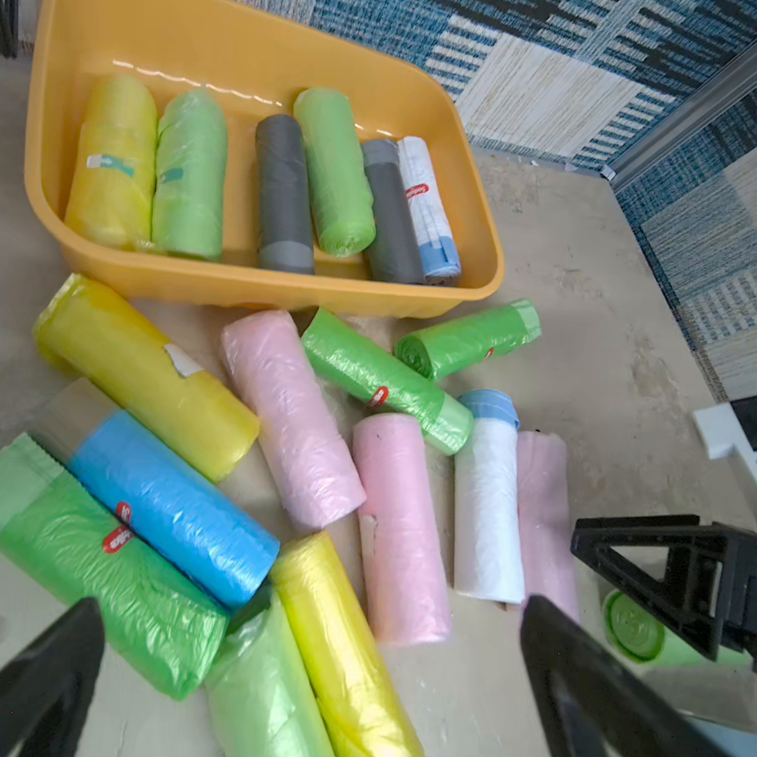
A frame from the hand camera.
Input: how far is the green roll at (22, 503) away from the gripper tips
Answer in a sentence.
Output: The straight-line distance between the gripper tips and the green roll at (22, 503) is 17.6 cm.
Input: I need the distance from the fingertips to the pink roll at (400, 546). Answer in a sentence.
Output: The distance from the fingertips to the pink roll at (400, 546) is 18.7 cm.
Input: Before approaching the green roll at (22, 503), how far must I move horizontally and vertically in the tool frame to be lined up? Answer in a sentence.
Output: In the tool frame, pointing the fingers straight at the green roll at (22, 503) calls for a shift of 13.8 cm left and 5.6 cm down.
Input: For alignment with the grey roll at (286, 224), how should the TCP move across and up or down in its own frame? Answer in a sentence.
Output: The gripper is lined up with the grey roll at (286, 224) once it moves 2.1 cm left and 3.6 cm up.
